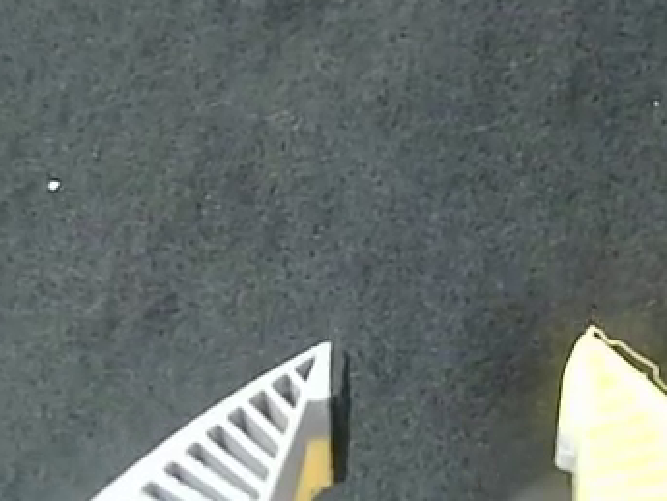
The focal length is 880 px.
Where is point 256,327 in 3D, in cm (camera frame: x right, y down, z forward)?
(-1.4, 1.4, 16.4)

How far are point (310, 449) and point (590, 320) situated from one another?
5.8 centimetres

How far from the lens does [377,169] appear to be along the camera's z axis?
16.0 cm

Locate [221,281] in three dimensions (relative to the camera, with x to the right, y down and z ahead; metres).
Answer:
(-0.021, 0.006, 0.168)

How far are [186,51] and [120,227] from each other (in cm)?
3.7

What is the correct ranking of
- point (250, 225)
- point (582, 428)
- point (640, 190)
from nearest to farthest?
point (582, 428) < point (640, 190) < point (250, 225)

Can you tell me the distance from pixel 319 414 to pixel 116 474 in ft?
0.231

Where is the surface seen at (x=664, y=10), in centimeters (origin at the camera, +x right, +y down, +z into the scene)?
(5.6, -4.1, 14.7)

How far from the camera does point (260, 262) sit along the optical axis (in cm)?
16.5

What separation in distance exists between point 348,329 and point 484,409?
0.028 meters

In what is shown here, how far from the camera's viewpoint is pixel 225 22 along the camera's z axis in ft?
0.571

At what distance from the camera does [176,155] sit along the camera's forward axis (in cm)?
17.4

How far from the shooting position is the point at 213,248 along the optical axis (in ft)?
0.555

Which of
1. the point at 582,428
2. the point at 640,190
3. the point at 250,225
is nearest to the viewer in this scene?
the point at 582,428

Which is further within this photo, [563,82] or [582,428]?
[563,82]

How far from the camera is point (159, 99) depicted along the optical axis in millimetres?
177

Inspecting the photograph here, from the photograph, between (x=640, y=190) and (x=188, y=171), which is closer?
(x=640, y=190)

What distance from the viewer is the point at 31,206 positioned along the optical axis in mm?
183

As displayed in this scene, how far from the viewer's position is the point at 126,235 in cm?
17.6

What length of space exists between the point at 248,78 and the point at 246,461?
88 millimetres

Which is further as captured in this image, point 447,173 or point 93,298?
point 93,298

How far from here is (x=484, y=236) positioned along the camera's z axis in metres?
0.152
